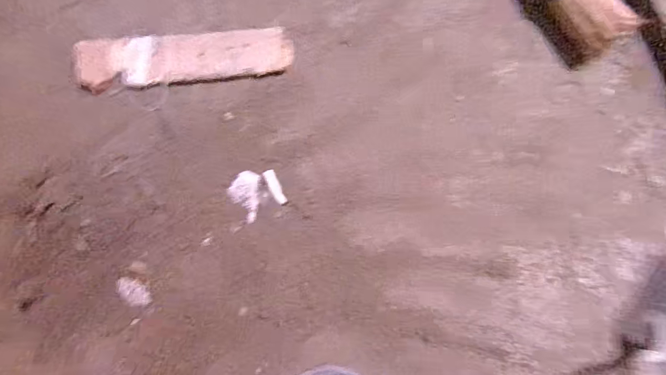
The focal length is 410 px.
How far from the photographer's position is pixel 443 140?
485mm

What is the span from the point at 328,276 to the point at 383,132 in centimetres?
18.6

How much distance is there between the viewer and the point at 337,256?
48.7 centimetres

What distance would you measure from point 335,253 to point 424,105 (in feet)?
0.679

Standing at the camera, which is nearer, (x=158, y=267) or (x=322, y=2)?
(x=158, y=267)

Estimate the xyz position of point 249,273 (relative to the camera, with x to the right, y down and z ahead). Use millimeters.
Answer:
(-94, 97, 461)

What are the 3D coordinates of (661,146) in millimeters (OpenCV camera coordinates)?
(373, -46, 464)

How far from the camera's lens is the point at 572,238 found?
1.530ft

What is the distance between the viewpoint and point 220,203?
0.476 meters

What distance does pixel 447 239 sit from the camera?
0.480m

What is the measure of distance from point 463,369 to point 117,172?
477 mm

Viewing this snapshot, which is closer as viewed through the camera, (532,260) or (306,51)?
(532,260)

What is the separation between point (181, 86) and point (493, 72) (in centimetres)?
38.9

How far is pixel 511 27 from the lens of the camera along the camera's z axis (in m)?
0.484

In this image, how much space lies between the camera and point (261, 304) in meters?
0.466

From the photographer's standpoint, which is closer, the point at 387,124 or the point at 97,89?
the point at 387,124

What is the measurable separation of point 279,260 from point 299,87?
0.217 metres

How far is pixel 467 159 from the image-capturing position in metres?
0.477

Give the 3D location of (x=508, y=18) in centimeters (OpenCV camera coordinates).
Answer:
(20.9, -20.1, 48.6)

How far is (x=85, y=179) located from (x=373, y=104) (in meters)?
0.382

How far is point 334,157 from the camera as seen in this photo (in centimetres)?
50.2
